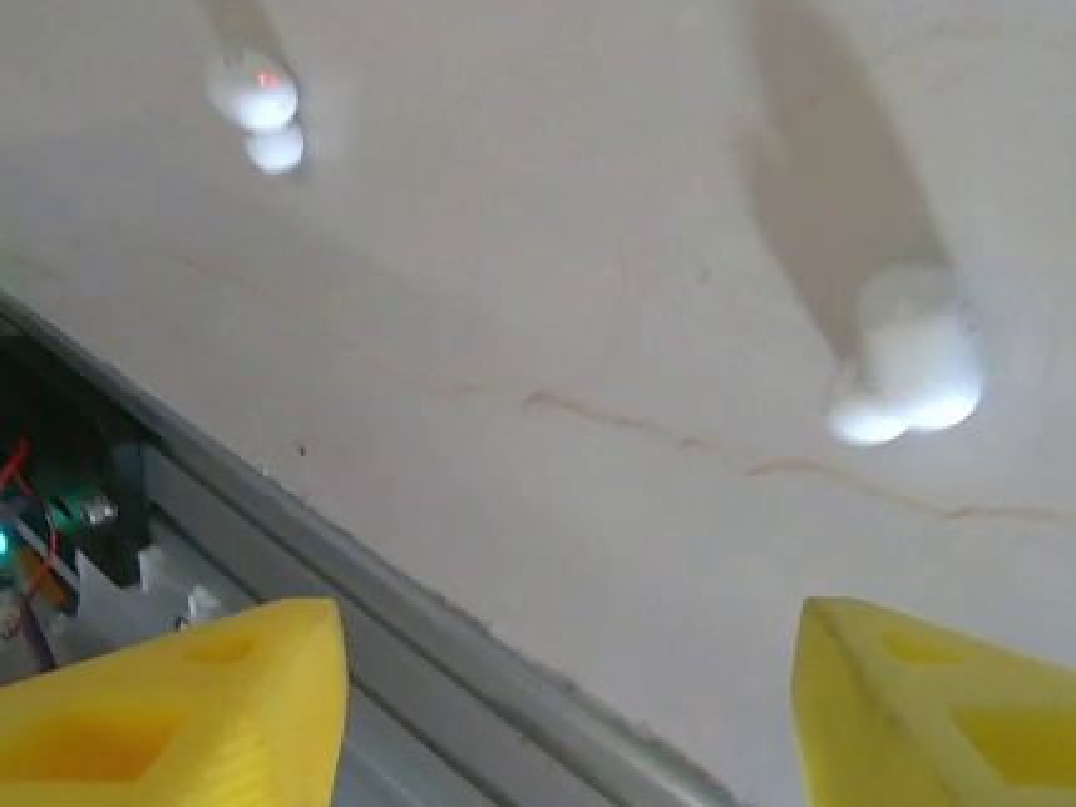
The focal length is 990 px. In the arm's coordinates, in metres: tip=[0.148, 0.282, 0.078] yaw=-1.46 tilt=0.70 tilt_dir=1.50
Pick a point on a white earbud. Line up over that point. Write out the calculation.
White earbud: pixel (911, 357)
Where the gripper would land: (859, 414)
Gap right in the picture: about 0.006 m
Gap up in the picture: about 0.010 m
Picture right, in the arm's axes = (cos(yaw), sin(yaw)) = (cos(-1.46), sin(-1.46)) = (0.111, -0.994)
Picture up, in the arm's axes = (-sin(yaw), cos(yaw)) = (0.994, 0.111)
Move = gap right * picture right + gap up * picture up = 0.006 * (0.111, -0.994) + 0.010 * (0.994, 0.111) = (0.011, -0.005) m
New position = tip + move = (0.148, 0.282) + (0.011, -0.005) = (0.159, 0.277) m
Length of the move = sqrt(0.011^2 + (-0.005)^2) = 0.012 m
Already lined up (within 0.02 m)? 0.012 < 0.02, so yes
